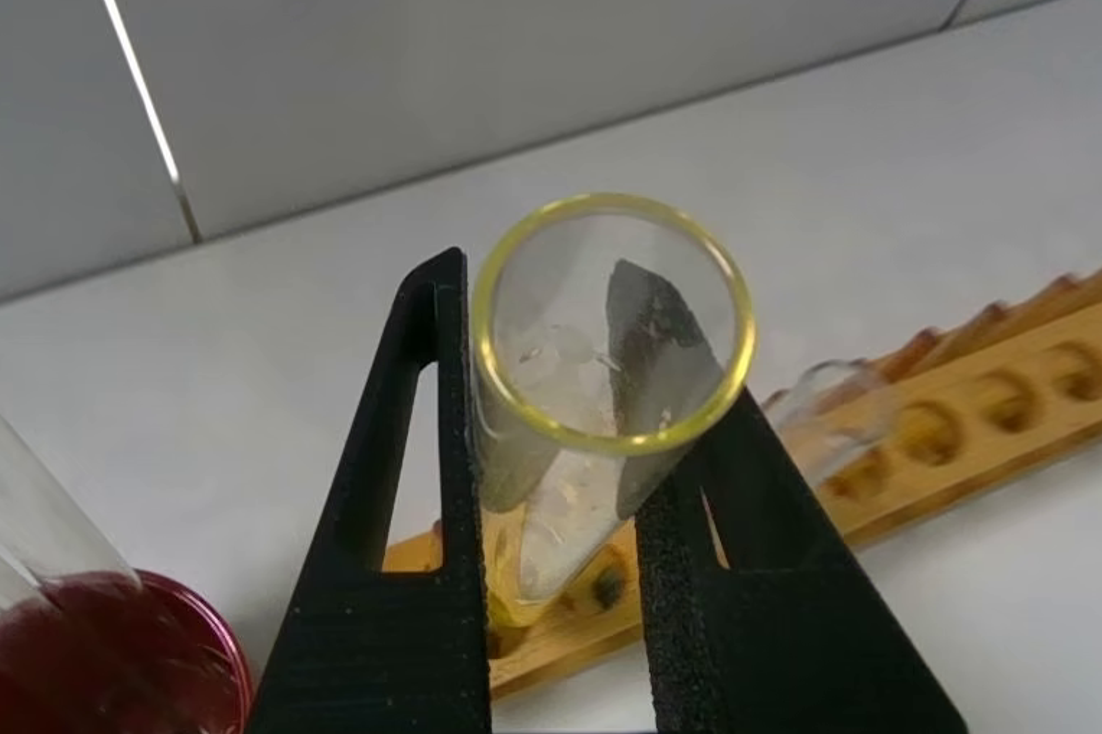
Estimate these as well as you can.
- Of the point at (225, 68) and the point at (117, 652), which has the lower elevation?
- The point at (117, 652).
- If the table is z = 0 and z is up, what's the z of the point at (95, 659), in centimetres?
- ~7.0 centimeters.
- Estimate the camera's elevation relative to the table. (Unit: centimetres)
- ~35.1 centimeters.
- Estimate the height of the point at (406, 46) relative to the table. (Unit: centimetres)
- ~8.8 centimeters.
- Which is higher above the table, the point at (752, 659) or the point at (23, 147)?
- The point at (752, 659).
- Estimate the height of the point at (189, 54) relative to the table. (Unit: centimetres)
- ~11.0 centimeters.
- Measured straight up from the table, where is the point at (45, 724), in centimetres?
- ~6.4 centimeters.
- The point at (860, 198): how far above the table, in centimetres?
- ~0.0 centimeters.
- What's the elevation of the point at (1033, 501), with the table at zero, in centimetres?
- ~0.0 centimeters.
